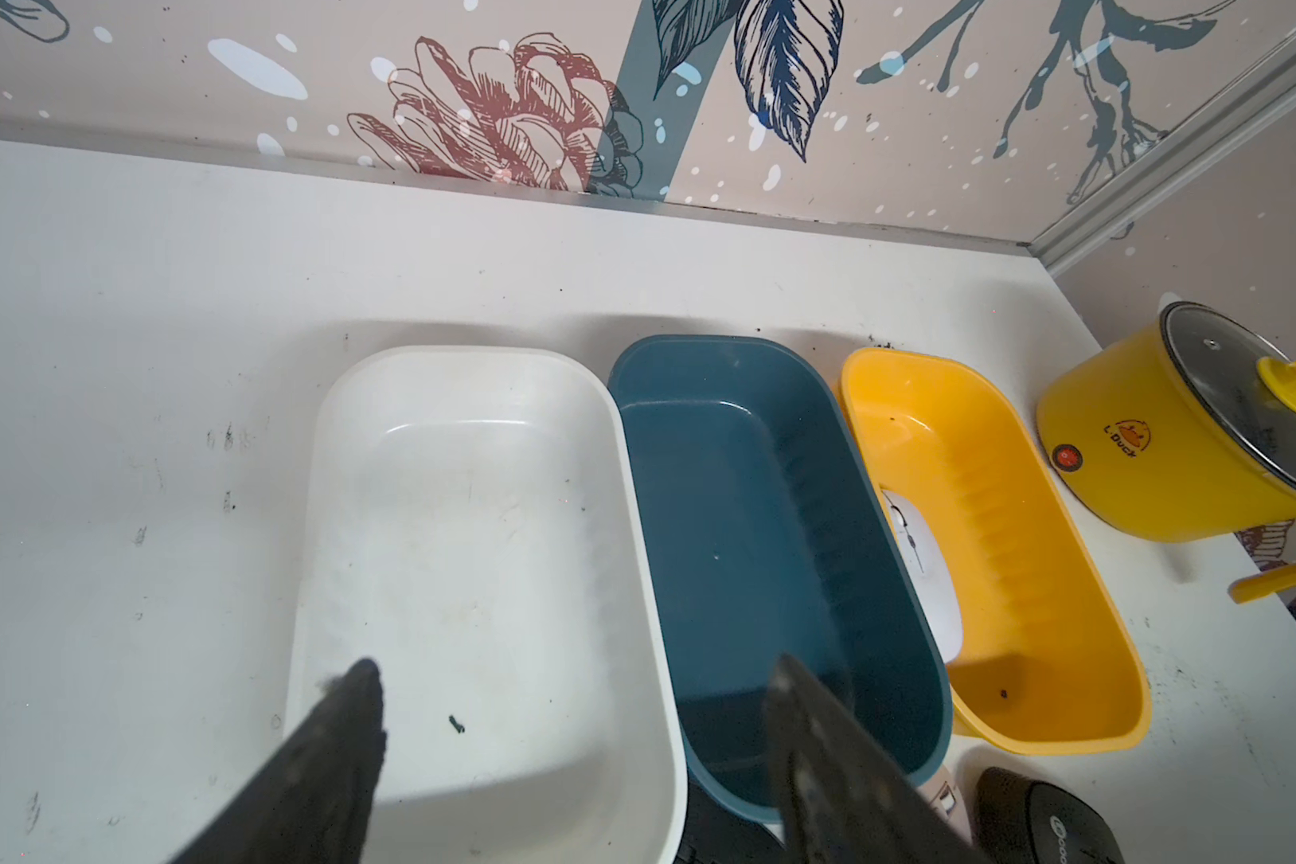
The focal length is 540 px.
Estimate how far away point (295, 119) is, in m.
0.440
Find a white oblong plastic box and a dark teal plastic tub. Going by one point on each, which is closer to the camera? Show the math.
White oblong plastic box: pixel (477, 570), depth ≈ 31.2 cm
Dark teal plastic tub: pixel (769, 540), depth ≈ 37.3 cm
Depths: 31.2 < 37.3
Closer: white oblong plastic box
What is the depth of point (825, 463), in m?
0.367
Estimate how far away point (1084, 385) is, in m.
0.479
